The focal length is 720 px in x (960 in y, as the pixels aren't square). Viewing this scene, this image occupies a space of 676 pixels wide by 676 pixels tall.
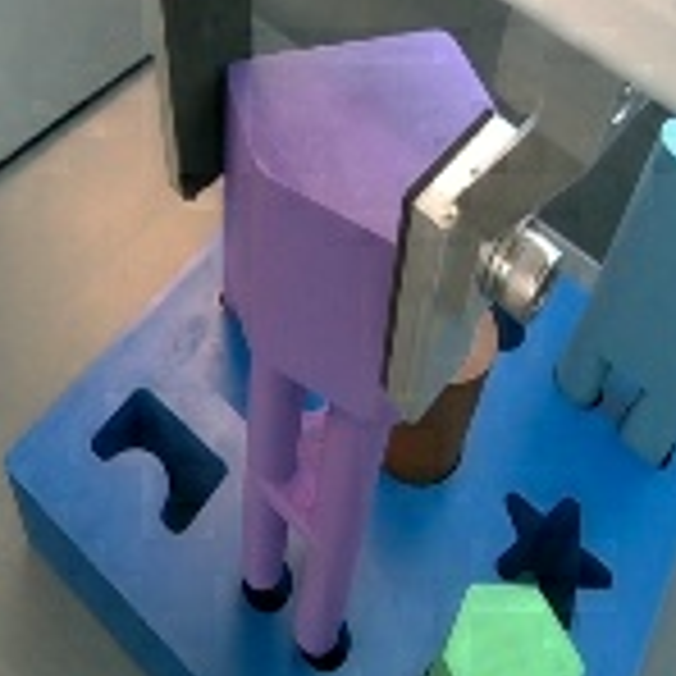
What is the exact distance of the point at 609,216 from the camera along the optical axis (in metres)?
0.44

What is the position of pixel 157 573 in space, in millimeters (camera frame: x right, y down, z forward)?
(-67, 66, 257)

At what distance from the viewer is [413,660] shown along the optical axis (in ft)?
0.84

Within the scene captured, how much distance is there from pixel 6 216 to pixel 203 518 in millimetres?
222

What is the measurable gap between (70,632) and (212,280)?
134 mm

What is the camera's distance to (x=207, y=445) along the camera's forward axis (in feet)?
0.95

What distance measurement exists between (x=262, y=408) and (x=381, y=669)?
104mm

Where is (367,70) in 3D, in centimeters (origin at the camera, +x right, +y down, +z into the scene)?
(0.6, -4.2, 15.3)

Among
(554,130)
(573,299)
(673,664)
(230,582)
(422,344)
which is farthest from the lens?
(573,299)

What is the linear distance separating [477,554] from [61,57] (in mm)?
352

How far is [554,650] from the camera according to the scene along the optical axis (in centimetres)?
21.0

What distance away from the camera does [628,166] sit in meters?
0.43

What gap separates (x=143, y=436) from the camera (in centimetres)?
31.5

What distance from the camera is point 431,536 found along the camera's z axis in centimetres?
28.2

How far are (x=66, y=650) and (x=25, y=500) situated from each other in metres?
0.05

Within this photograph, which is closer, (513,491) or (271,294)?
(271,294)

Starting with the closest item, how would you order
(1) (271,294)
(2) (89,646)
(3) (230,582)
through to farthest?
(1) (271,294) → (3) (230,582) → (2) (89,646)

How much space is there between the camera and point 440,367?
13.7 centimetres

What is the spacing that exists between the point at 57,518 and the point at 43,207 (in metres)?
0.20

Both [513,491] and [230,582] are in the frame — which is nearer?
[230,582]

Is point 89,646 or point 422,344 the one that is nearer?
point 422,344

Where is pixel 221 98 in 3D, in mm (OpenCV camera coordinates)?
(-26, -39, 157)

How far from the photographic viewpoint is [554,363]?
336mm
